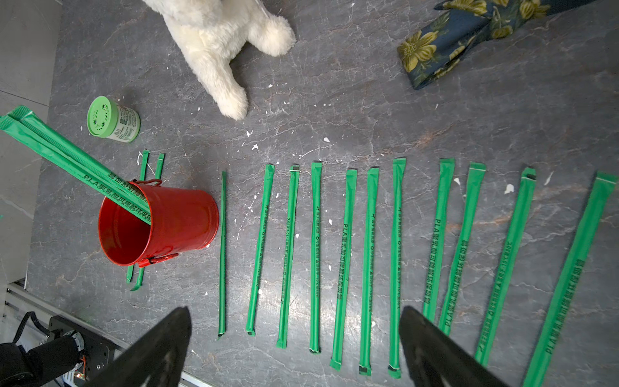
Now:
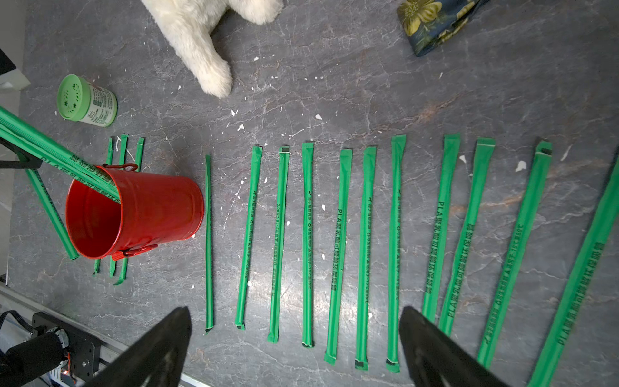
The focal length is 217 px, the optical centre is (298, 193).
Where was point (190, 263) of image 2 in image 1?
[204, 271]
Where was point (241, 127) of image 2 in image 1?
[255, 146]
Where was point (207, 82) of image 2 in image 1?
[226, 106]
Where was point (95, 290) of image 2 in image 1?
[111, 295]
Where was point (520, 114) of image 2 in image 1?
[507, 143]
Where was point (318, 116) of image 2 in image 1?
[326, 139]
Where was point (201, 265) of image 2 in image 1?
[215, 273]
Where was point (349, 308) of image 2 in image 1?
[353, 316]
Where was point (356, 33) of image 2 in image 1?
[361, 67]
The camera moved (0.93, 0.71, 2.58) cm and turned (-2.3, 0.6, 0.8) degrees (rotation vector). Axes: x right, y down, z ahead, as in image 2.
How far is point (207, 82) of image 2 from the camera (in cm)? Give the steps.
Same point in image 1: (226, 106)
Lens distortion: small, but non-square pixels can throw off triangulation
Estimated depth ≈ 29.1 cm
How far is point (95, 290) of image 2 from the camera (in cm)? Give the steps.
Same point in image 1: (111, 295)
Lens distortion: small, but non-square pixels can throw off triangulation
Estimated depth ≈ 39.8 cm
